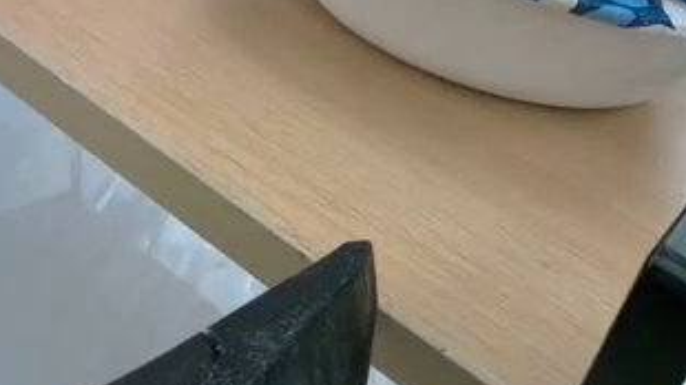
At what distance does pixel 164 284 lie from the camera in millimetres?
315

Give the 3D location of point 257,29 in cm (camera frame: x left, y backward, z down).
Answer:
(2.2, -19.9, -4.4)

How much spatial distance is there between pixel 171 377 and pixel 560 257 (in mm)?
105

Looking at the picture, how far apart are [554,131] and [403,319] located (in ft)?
0.288

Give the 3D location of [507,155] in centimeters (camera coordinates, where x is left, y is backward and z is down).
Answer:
(-4.3, -18.2, -0.9)

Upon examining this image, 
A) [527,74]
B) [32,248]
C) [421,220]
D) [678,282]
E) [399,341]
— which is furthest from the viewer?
[32,248]

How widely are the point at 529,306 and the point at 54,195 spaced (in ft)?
0.846

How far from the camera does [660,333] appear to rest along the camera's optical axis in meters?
0.078

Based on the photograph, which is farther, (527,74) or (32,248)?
(32,248)

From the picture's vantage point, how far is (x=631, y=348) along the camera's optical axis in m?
0.082

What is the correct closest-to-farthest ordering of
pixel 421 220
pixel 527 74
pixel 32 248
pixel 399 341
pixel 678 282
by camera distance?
pixel 678 282 < pixel 399 341 < pixel 421 220 < pixel 527 74 < pixel 32 248

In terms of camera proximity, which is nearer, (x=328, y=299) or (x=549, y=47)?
(x=328, y=299)

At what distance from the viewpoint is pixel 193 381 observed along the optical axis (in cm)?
6.8

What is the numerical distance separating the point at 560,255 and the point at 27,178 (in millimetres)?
267

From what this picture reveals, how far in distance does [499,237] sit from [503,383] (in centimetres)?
3.9

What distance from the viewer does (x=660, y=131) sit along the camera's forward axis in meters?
0.205

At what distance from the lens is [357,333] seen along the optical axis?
9.6 centimetres

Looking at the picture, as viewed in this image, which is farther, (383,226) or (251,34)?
(251,34)

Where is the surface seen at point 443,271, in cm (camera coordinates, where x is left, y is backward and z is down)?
(-2.1, -14.5, 1.6)

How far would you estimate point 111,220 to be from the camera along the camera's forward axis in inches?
13.30

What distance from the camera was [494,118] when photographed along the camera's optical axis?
194mm

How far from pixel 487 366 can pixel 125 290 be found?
8.30 inches

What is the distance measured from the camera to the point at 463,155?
0.178m
